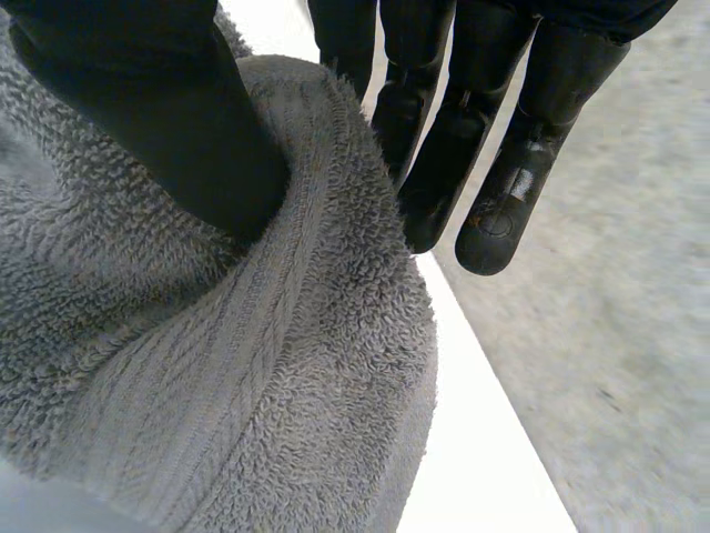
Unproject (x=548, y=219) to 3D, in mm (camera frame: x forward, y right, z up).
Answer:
(529, 240, 53)

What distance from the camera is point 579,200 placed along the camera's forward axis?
509 millimetres

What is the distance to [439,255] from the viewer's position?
0.609 m

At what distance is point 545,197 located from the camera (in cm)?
53.0

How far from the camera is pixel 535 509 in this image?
48.2 centimetres

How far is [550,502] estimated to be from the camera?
0.509 meters

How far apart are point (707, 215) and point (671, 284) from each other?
7.7cm

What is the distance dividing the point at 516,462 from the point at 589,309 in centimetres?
19.6

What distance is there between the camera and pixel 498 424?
51.1cm

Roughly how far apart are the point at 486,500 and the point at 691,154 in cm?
41.1

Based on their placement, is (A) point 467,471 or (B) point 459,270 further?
(B) point 459,270

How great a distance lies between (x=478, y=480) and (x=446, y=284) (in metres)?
0.249

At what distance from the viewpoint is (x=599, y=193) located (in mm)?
497

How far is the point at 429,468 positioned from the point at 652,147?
16.08 inches

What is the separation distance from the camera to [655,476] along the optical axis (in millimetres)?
474

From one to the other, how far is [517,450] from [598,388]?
119 millimetres

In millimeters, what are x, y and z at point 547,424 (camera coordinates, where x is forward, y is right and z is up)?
(535, 242, -200)

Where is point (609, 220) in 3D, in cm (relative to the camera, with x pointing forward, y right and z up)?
(49.2, 29.3, 4.8)

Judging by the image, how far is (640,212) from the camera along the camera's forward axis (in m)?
0.475
